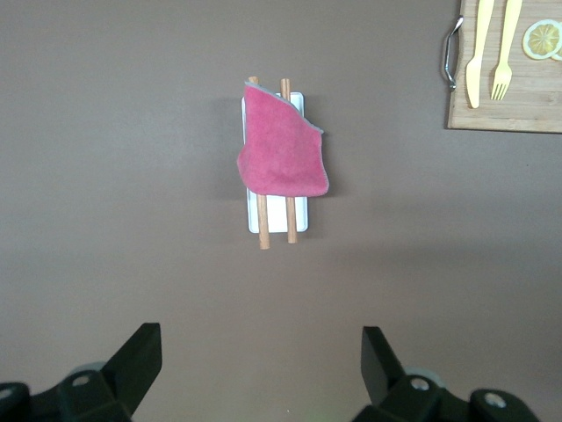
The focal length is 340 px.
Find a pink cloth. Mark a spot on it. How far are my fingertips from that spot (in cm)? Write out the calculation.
Where the fingertips would meet: at (262, 343), depth: about 16.4 cm
Pink cloth: at (279, 158), depth: about 48.4 cm
Ahead = object depth - fingertip depth = 48.4 - 16.4 = 32.0 cm
Right of the fingertips: about 0.4 cm
Down from the fingertips: about -14.2 cm
Total distance = sqrt(ahead^2 + right^2 + down^2) = sqrt(32.0^2 + 0.4^2 + (-14.2)^2) = 35.0 cm
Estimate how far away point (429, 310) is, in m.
0.628
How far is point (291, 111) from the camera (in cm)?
48.8
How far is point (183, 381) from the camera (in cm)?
66.9
